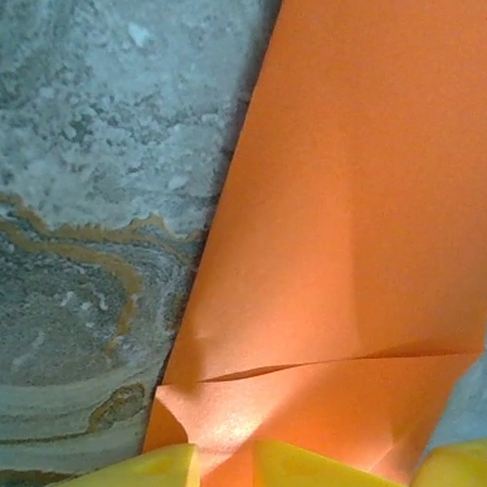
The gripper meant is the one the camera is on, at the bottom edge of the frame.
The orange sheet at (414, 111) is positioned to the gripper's right.
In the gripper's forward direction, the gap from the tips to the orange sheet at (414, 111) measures 2.5 centimeters.
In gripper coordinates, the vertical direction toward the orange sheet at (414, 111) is up.
